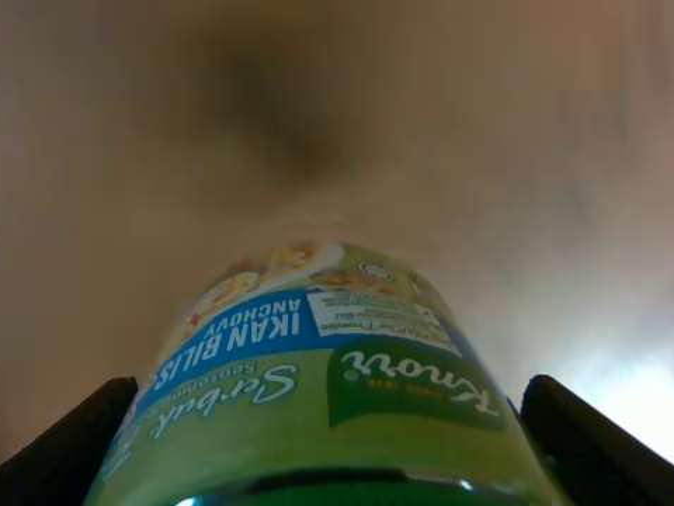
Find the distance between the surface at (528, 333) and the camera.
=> Depth: 198 mm.
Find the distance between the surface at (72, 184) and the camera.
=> Depth: 229 mm.
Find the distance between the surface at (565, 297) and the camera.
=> Depth: 193 mm.
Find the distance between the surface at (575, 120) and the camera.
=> Depth: 181 mm.
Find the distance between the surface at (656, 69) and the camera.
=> Depth: 173 mm.
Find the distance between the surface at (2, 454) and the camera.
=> Depth: 266 mm.
